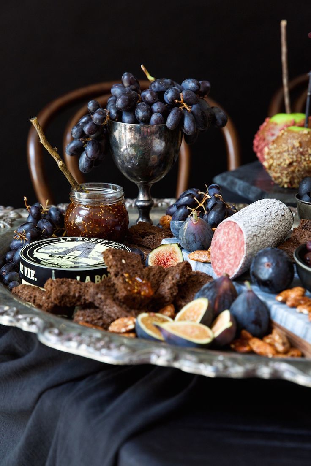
How far is the glass jar at (x=97, y=212) located from the silver goblet at (x=144, y=156)? (Unit: mm) Use a full sentence.
Going straight from the glass jar at (x=97, y=212) to the silver goblet at (x=144, y=156) covers 96 mm.
30 mm: is the glass jar at (x=97, y=212) wider than that? True or false?
true
Wider than 20 mm? I mean the salami log at (x=249, y=235). True or false?
true
Please report the distance between the lens and the pile of nuts at (x=265, y=345). (Unit: mm) Use a full sentence.
The distance between the lens and the pile of nuts at (x=265, y=345) is 720 mm.
what depth is the silver goblet at (x=144, y=156) at
(Unit: mm) Use a full sentence.
From the lens, the silver goblet at (x=144, y=156) is about 977 mm away.
Determine the physical width of the silver goblet at (x=144, y=156). (Unit: mm) Use a full sentence.
To fit around the silver goblet at (x=144, y=156), the fingers should spread 76 mm.
